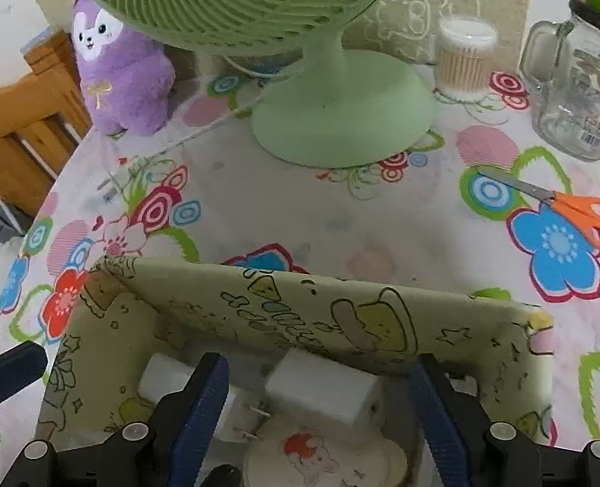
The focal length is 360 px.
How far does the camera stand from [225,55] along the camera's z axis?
0.22m

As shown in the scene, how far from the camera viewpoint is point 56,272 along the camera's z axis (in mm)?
295

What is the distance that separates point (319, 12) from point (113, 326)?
191mm

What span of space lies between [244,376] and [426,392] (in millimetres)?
136

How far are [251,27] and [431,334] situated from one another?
174 millimetres

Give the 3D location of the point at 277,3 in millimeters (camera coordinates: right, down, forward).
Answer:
(-12, -117, 146)

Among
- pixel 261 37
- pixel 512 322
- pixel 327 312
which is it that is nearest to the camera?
pixel 512 322

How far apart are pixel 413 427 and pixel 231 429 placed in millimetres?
92

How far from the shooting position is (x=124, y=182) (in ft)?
1.11

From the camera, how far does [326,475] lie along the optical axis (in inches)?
5.63

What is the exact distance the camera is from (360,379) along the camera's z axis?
0.15 metres

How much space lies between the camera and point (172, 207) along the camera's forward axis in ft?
0.99

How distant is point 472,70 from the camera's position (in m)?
0.28

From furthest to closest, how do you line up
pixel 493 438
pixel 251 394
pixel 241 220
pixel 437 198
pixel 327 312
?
pixel 241 220
pixel 437 198
pixel 251 394
pixel 327 312
pixel 493 438

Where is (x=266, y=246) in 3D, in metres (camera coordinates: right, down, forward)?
(-0.024, 0.002, 0.258)

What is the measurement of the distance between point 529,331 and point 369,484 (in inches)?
3.86

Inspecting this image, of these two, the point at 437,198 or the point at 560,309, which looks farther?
the point at 437,198

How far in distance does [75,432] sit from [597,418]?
0.950 feet

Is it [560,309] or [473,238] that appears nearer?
[560,309]

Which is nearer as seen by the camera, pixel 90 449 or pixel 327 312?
pixel 90 449

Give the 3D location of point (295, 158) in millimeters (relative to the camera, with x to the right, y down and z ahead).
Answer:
(-4, -72, 296)

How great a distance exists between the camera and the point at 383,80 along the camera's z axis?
30.5cm

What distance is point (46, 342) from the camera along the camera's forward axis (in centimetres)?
25.4
